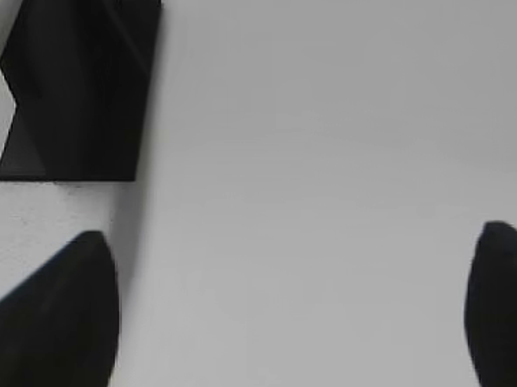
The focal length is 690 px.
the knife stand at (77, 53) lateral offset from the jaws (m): left 0.12
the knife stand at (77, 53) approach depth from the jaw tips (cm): 28
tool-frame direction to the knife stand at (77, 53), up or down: down
